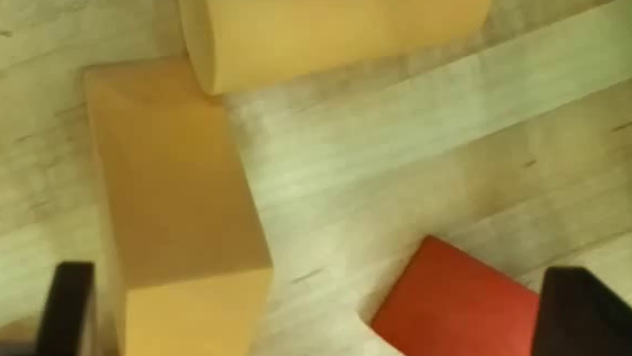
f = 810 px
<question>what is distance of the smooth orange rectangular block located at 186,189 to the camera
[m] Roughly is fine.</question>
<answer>~0.20 meters</answer>
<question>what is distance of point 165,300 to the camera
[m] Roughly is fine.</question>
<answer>~0.19 meters</answer>
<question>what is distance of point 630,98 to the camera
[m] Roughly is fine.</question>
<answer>~0.29 meters</answer>
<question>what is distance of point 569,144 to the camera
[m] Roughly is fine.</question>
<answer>~0.28 meters</answer>
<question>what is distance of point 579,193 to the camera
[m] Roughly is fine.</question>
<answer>~0.29 meters</answer>
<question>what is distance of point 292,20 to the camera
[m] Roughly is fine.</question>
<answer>~0.20 meters</answer>
